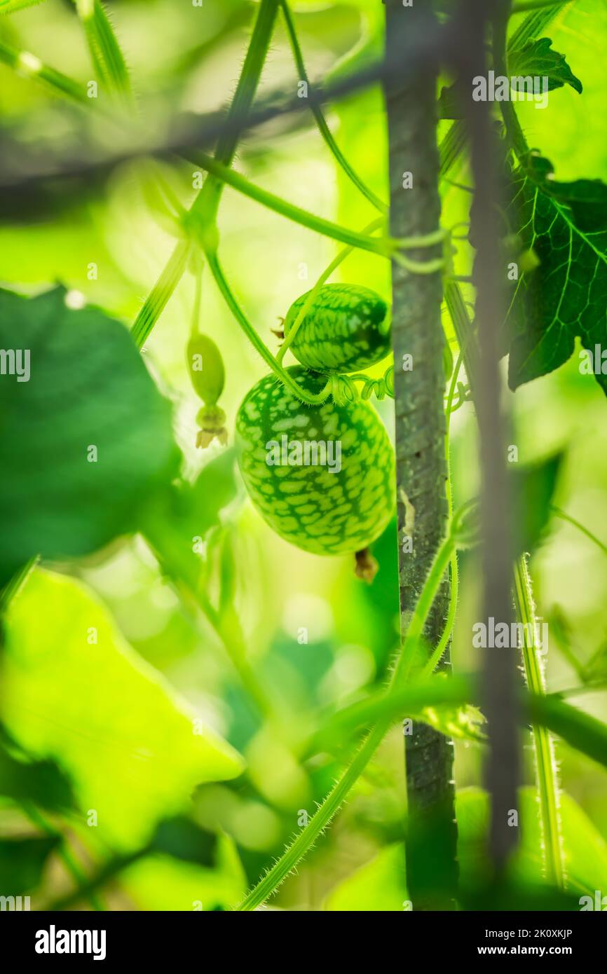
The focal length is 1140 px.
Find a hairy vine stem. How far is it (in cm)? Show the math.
Position in the image: (367, 744)
Opposite edges: (254, 908), (452, 537)
Apparent size = √((452 − 254)² + (908 − 537)²) = 421 px
True size ≈ 5.7 cm
Depth = focal length × true size ÷ apparent size = 1140 × 5.7 ÷ 421 = 15.4 cm
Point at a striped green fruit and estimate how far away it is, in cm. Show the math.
Position in the image: (316, 467)
Opposite edges: (255, 385), (370, 541)
Apparent size = √((370 − 255)² + (541 − 385)²) = 194 px
True size ≈ 2.6 cm
Depth = focal length × true size ÷ apparent size = 1140 × 2.6 ÷ 194 = 15.3 cm
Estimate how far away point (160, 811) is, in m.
0.19
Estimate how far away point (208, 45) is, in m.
0.19
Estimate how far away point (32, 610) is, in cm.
18.4
